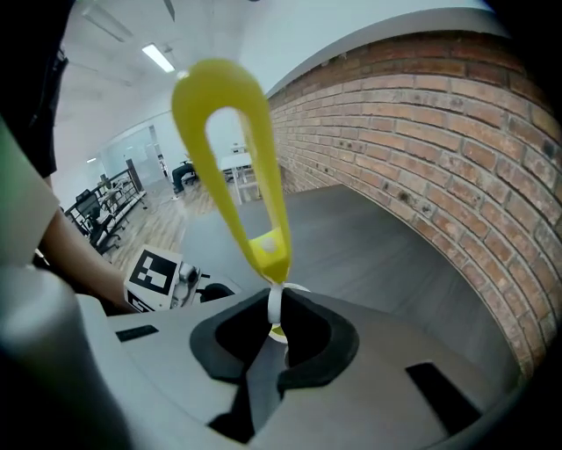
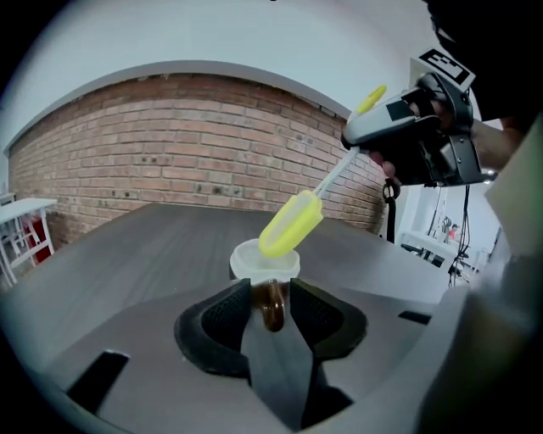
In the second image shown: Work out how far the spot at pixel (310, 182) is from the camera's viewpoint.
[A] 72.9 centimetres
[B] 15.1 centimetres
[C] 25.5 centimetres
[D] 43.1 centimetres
A

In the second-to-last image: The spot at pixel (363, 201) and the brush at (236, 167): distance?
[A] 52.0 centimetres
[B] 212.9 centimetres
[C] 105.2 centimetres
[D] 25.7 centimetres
C

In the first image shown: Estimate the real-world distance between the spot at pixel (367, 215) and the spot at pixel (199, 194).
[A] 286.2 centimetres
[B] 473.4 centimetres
A

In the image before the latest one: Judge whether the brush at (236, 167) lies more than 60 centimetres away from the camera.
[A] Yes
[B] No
A

